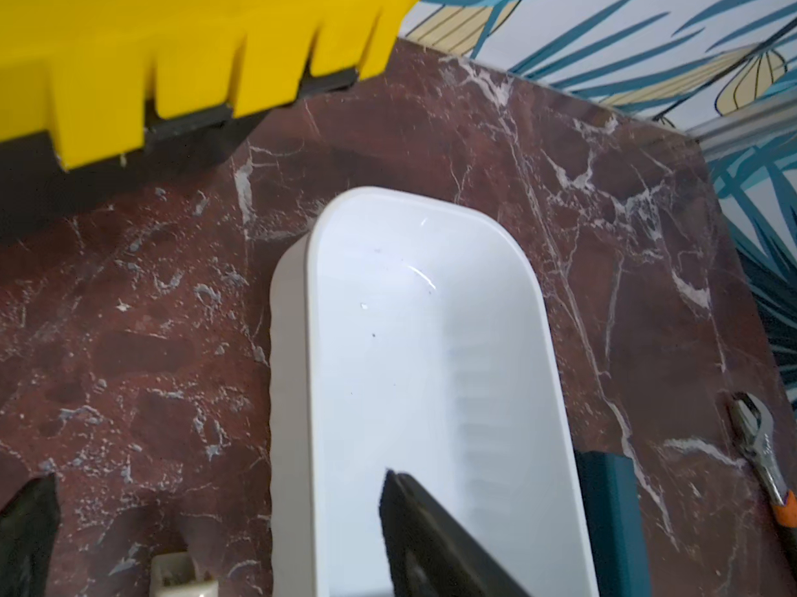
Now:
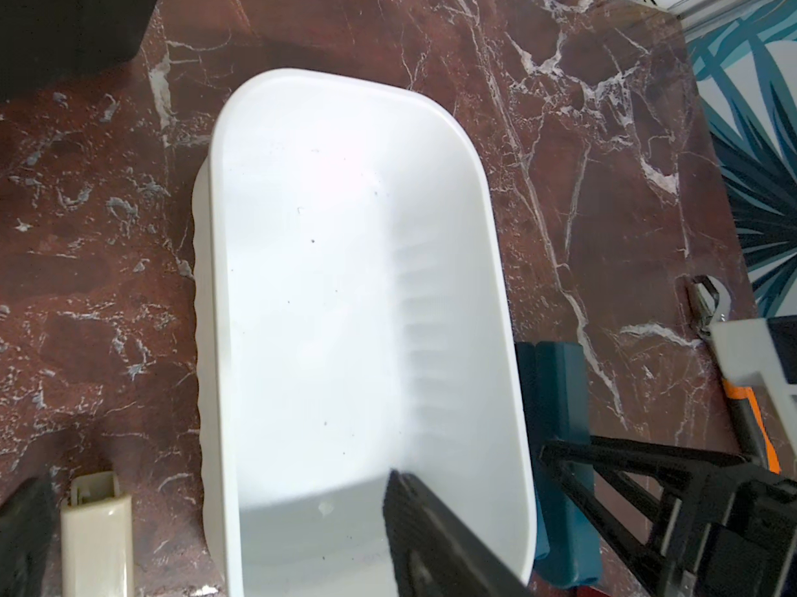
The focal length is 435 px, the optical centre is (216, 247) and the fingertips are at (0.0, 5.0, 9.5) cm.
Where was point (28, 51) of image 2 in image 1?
[156, 161]
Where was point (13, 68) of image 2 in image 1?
[138, 173]
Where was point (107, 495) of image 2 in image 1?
[189, 577]
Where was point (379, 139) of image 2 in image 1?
[439, 247]
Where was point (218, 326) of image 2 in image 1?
[312, 415]
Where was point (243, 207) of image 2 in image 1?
[328, 305]
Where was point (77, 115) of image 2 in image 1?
[173, 208]
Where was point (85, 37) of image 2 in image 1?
[199, 150]
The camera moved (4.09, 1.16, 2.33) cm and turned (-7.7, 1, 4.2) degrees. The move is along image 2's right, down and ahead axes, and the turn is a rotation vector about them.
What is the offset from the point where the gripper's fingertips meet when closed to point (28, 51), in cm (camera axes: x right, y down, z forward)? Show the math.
Match in image 1: (156, 161)
Lens distortion: small
With the camera's turn undone = (156, 161) rotated by (7.7, -1, -4.2) degrees = (137, 103)
Shift in x = 137 − 28 = 109 px
Pixels from centre = 137 − 216 = -79 px
Depth = (focal length × move right − pixels from centre × move ahead) ÷ shift = (435 × 4.09 − (-79) × 2.33) ÷ 109 = (1779.15 − (-184.07)) ÷ 109 = 1963.22 ÷ 109 = 18.0 cm
Right of the camera ≈ -7.8 cm
Down from the camera ≈ -7.6 cm
Offset = (right, down, depth) − fingertips = (-7.8, -7.6, 18.0) − (0.0, 5.0, 9.5) = (-7.8, -12.6, 8.5) cm
Would the fingertips close on that exact spot? no
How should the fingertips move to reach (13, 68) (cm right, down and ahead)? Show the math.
Match in image 1: (138, 173)
Lens distortion: small
With the camera's turn undone = (138, 173) rotated by (7.7, -1, -4.2) degrees = (120, 117)
Shift in x = 120 − 13 = 107 px
Pixels from centre = 120 − 216 = -96 px
Depth = (focal length × move right − pixels from centre × move ahead) ÷ shift = (435 × 4.09 − (-96) × 2.33) ÷ 107 = (1779.15 − (-223.68)) ÷ 107 = 2002.83 ÷ 107 = 18.7 cm
Right of the camera ≈ -8.8 cm
Down from the camera ≈ -7.2 cm
Offset = (right, down, depth) − fingertips = (-8.8, -7.2, 18.7) − (0.0, 5.0, 9.5) = (-8.8, -12.2, 9.2) cm
Would the fingertips close on that exact spot? no
